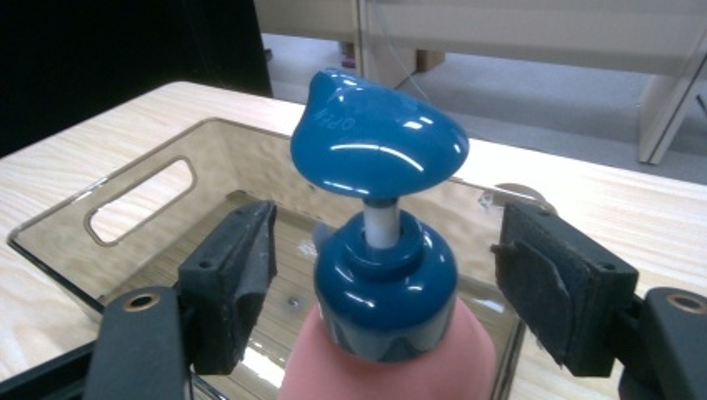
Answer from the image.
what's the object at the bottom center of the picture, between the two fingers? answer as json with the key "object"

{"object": "pump bottle"}

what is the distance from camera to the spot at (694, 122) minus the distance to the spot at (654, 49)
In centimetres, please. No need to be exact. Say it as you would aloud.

Thirty-nine centimetres

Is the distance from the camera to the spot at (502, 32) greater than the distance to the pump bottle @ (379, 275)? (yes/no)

Yes

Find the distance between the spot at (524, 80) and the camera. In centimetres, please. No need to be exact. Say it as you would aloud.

One hundred ninety-seven centimetres

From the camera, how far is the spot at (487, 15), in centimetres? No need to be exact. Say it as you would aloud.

One hundred thirty-two centimetres

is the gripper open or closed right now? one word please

open

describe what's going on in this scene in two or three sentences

a pink bottle with a shiny blue pump top stands between two dark gripper fingers. behind it is a see-through brownish tray with a handle cutout, sitting on a light wood-look table. in the background there's a grey floor and some pale furniture panels.

